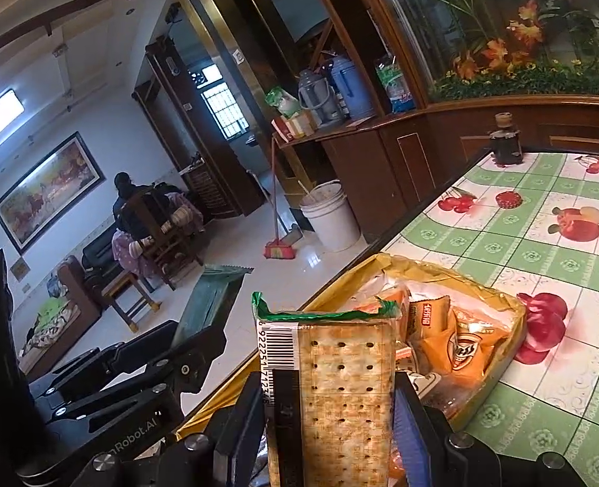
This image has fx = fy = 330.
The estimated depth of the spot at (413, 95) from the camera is 4.3 feet.
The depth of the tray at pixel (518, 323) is 0.7 feet.
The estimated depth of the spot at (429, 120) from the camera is 4.3 feet.
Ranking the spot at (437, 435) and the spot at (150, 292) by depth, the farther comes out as the spot at (150, 292).
